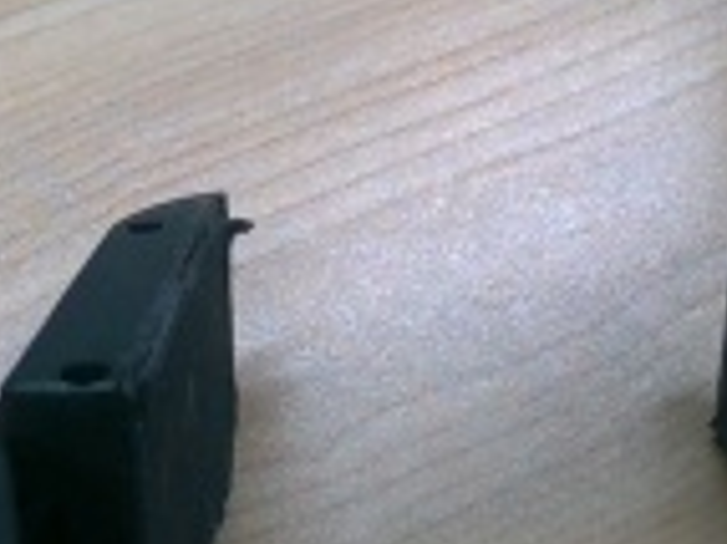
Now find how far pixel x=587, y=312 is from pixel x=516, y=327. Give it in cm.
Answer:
0.8
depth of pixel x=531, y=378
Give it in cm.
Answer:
11.1
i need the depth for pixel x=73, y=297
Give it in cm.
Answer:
7.8
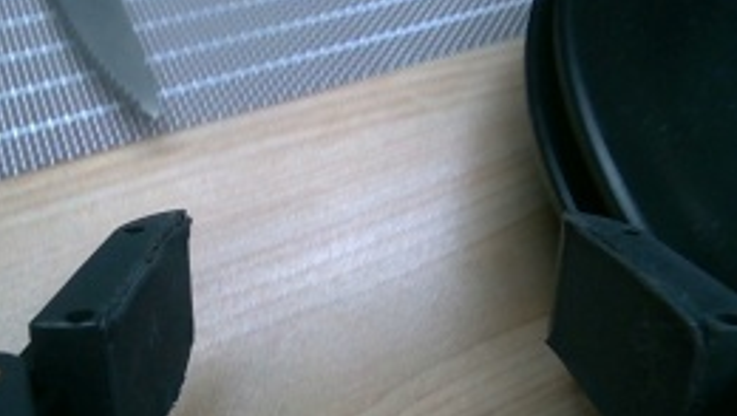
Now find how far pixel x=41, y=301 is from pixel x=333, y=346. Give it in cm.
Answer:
5.7
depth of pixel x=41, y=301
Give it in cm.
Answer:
11.4
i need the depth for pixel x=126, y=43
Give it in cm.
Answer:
15.0
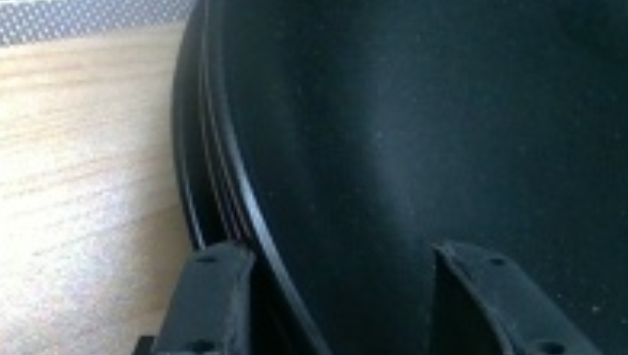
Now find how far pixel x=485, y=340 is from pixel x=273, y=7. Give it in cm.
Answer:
9.7
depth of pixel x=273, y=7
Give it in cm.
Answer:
15.6
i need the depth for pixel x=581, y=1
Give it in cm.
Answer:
22.1
